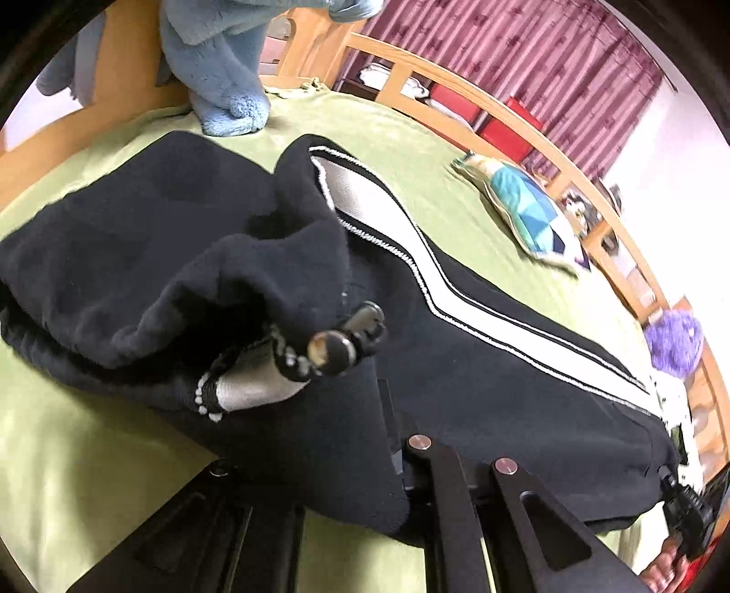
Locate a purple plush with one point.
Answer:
(675, 337)

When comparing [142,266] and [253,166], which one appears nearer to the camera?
[142,266]

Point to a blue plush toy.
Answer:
[227,68]

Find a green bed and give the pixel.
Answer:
(91, 456)

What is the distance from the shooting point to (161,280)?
0.12 metres

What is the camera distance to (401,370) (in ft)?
0.51

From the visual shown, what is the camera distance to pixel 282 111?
1.379 feet

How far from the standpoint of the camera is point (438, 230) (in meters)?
0.34

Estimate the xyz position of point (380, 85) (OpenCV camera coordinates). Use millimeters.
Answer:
(112, -1368, 1231)

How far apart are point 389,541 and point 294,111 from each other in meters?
0.65

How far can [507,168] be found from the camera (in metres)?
0.51

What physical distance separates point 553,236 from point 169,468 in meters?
0.61

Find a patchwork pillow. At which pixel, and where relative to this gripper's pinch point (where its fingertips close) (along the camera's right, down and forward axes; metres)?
(524, 214), offset (0.306, -0.229, 0.307)

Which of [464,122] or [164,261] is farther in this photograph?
[464,122]

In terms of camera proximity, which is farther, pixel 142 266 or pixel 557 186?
pixel 557 186

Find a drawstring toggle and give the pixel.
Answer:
[337,346]

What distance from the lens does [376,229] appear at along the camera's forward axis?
175mm

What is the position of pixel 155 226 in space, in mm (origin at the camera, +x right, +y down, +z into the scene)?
(-126, -57, 132)

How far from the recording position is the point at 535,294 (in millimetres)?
368

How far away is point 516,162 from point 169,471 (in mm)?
2288

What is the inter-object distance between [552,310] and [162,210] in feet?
1.61

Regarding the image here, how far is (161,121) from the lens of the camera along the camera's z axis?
0.786 feet
